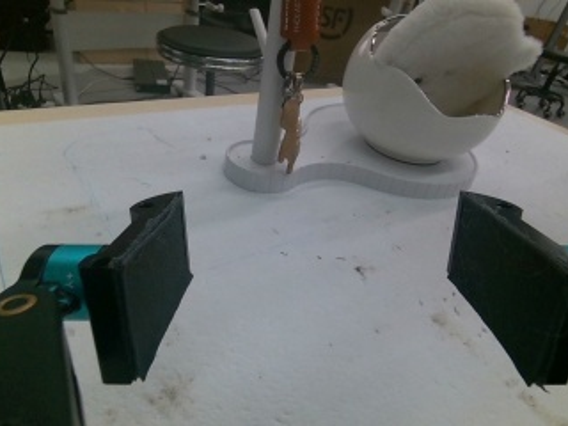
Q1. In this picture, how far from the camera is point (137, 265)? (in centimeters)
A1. 7.5 centimeters

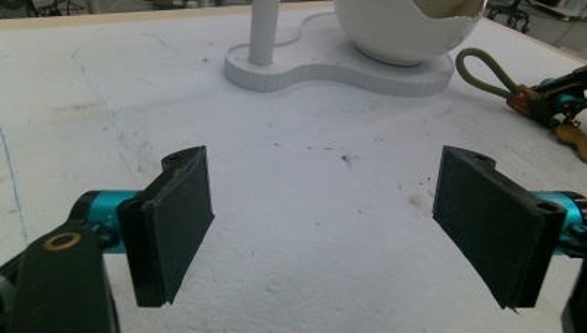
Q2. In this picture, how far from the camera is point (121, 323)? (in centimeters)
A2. 12.3 centimeters

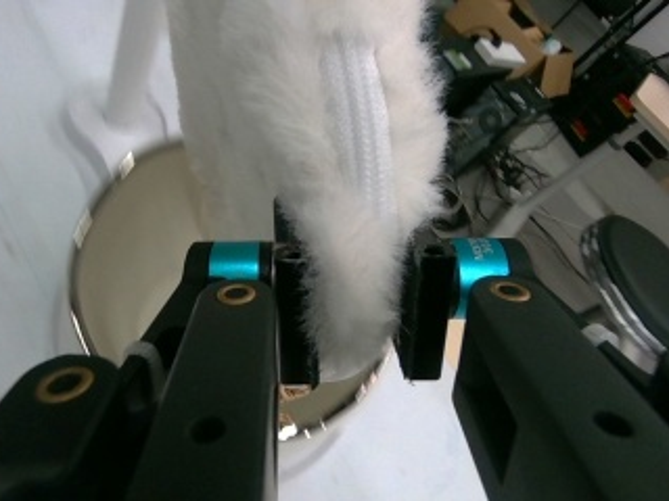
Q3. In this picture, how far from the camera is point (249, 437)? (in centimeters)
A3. 4.8 centimeters

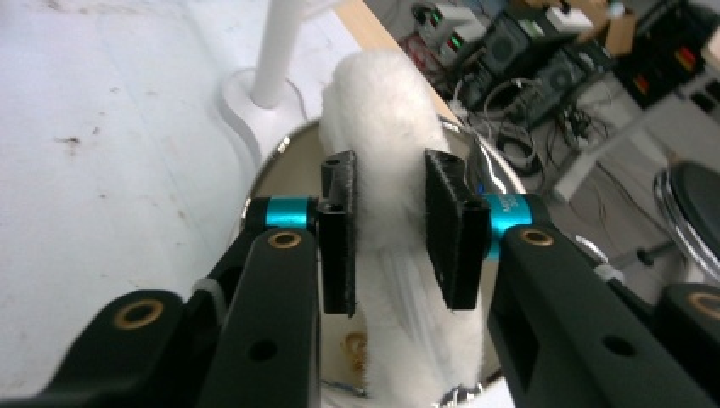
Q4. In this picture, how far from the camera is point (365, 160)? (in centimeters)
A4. 10.9 centimeters

